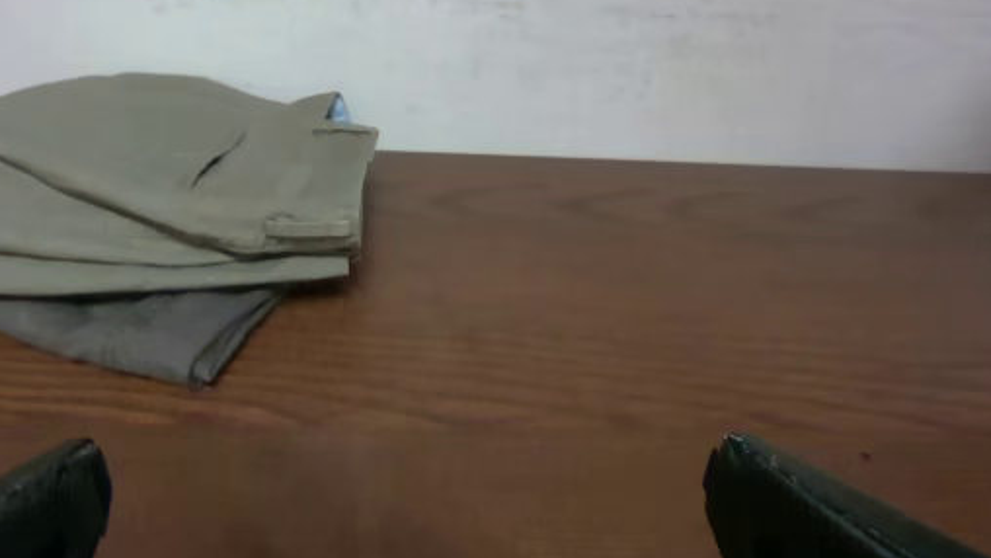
Input: side-to-side offset of the pale grey garment @ (164, 334) from fingertips
(Unit: meters)
Output: 0.130 meters left
Input: Report the distance the pale grey garment @ (164, 334) lies ahead of the fingertips along the gripper's heading. (Unit: meters)
Output: 0.210 meters
